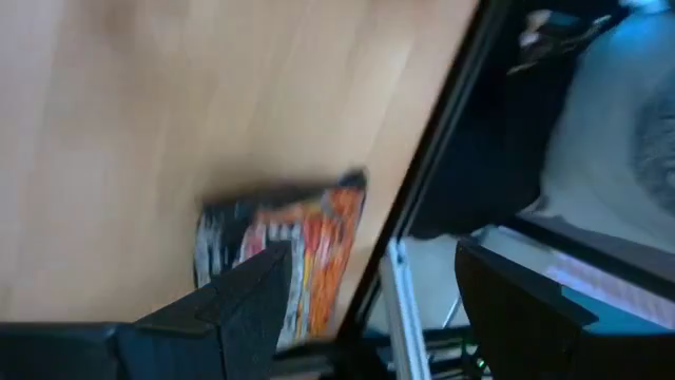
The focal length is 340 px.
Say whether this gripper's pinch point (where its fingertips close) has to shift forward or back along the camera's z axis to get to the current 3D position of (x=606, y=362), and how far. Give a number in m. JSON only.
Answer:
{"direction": "back", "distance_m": 0.057}

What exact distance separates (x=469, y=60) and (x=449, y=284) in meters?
0.254

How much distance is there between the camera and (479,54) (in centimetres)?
27.9

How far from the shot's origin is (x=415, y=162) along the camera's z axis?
0.296 metres

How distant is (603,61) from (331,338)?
55.6 centimetres

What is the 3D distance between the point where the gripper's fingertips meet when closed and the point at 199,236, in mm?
124

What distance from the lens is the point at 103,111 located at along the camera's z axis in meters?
0.163

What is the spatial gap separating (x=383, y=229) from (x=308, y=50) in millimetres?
163

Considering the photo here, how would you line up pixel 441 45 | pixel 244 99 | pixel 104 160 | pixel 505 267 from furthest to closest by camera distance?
pixel 441 45 → pixel 244 99 → pixel 104 160 → pixel 505 267

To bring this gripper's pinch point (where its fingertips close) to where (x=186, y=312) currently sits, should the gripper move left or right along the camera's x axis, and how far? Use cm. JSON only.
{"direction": "left", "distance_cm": 3.8}

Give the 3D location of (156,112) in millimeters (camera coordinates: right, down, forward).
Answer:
(-95, -42, 175)

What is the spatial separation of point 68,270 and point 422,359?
0.254 meters

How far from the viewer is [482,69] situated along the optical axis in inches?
11.36

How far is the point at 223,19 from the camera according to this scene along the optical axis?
17.6cm

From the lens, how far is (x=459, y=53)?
0.901ft

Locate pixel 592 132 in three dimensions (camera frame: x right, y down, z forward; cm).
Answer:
(38.9, -9.4, 52.2)

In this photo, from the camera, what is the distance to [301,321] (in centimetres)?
22.9

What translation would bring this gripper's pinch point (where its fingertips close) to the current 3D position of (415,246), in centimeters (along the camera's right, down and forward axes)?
(6.4, 3.3, 22.8)

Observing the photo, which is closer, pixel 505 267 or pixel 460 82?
pixel 505 267

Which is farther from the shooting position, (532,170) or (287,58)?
(532,170)

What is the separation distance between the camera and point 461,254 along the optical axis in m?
0.101

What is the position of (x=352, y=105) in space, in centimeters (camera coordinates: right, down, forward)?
(0.8, -6.2, 23.7)

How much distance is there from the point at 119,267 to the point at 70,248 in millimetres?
27

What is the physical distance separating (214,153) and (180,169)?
0.021 m

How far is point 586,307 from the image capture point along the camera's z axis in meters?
0.064

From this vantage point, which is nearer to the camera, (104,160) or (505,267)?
(505,267)

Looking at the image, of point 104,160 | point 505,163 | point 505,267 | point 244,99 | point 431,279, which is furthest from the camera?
point 505,163
